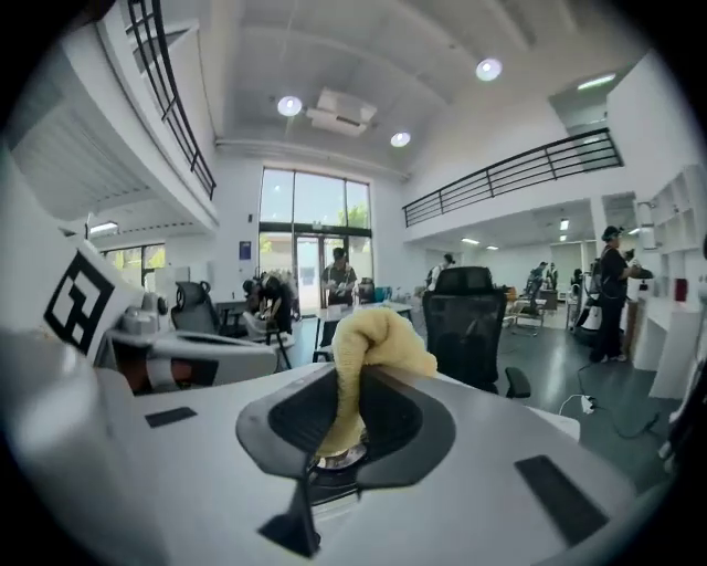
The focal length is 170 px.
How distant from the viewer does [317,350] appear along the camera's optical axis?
109.1 centimetres

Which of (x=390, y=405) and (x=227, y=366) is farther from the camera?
(x=227, y=366)

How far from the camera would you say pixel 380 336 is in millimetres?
102

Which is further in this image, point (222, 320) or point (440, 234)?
point (440, 234)

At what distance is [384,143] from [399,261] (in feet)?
13.124

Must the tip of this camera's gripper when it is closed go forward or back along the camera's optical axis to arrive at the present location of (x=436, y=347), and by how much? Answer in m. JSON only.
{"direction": "forward", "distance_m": 0.846}

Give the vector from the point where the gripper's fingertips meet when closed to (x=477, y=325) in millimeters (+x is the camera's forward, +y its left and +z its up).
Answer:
(728, -743, -214)

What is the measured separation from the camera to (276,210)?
4.117 meters

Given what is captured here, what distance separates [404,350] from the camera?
10.4cm

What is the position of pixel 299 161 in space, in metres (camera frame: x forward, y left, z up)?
(4.074, 1.530, 3.400)

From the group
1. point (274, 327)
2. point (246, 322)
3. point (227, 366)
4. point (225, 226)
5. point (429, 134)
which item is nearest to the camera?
point (227, 366)

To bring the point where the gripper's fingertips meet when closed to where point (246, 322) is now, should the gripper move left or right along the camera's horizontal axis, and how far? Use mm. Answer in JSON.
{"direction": "left", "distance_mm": 1114}

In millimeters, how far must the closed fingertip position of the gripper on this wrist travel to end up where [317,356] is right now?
1118

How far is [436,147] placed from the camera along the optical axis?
3955mm

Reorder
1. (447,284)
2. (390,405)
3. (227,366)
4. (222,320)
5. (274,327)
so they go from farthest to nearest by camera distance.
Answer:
(222,320) → (274,327) → (447,284) → (227,366) → (390,405)

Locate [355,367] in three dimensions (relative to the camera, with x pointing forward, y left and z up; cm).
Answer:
(9.4, -0.1, -5.3)

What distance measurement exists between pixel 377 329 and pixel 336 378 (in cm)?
3.9

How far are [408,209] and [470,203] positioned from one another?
2320 mm

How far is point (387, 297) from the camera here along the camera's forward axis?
163.11 inches

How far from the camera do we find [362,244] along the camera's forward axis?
5273mm

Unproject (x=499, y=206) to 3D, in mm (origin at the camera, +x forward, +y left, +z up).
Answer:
(2774, -3215, 1630)

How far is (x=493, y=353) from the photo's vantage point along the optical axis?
0.750 m

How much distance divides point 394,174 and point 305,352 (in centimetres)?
589.5

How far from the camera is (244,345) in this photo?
11.8 cm

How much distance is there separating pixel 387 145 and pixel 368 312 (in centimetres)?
645.2

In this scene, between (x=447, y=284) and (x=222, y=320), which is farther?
(x=222, y=320)

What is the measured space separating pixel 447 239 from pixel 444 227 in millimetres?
1000
